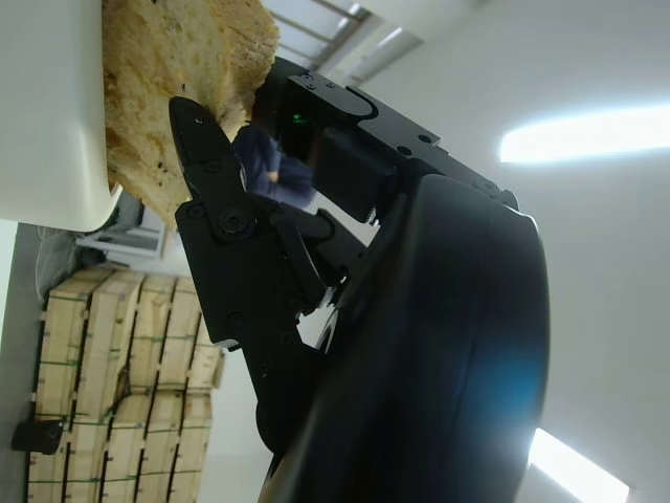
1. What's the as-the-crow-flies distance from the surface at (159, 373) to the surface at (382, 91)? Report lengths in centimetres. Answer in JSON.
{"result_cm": 354.6}
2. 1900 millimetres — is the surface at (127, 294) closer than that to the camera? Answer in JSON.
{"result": false}
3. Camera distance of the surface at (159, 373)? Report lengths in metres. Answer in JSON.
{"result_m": 3.195}
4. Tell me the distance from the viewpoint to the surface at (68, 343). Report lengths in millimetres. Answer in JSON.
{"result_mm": 2734}
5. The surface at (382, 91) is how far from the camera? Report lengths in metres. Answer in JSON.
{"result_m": 2.987}
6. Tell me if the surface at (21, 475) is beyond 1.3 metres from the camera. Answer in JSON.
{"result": true}
